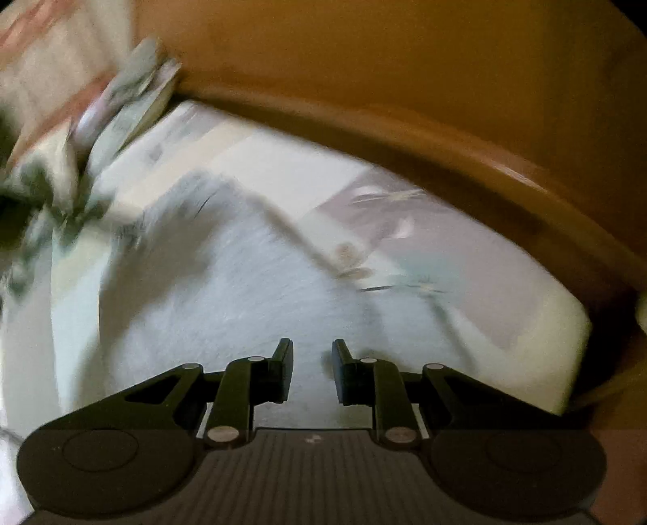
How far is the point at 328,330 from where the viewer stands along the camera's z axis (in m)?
0.231

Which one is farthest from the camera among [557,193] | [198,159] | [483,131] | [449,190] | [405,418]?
[198,159]

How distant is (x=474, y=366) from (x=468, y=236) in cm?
12.5

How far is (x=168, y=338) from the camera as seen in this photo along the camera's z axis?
0.803 ft

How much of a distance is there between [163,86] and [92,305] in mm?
680

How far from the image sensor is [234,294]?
0.259 m

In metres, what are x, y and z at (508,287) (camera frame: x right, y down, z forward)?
(0.164, 0.007, 0.221)

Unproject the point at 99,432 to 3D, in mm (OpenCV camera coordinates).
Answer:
(-48, 34, 48)

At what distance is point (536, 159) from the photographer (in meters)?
0.175

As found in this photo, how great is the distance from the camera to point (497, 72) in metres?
0.153

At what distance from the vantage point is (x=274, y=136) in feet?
1.451

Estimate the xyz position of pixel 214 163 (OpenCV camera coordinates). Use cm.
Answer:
(-16.2, -18.5, 44.3)

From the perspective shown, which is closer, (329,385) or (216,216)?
(329,385)

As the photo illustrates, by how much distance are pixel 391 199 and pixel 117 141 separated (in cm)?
78.9

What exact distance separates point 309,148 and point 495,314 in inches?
12.60

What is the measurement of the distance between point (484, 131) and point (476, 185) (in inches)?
2.02

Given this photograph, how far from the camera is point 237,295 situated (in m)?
0.258

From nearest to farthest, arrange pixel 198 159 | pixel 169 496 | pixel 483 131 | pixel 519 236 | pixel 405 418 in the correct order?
pixel 169 496
pixel 405 418
pixel 483 131
pixel 519 236
pixel 198 159

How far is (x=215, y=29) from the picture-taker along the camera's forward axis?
0.361 metres

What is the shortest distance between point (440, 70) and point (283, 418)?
11.62 inches

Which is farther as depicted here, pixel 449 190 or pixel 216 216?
pixel 216 216

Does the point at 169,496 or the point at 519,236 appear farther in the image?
the point at 519,236

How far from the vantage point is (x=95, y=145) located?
64.7 centimetres
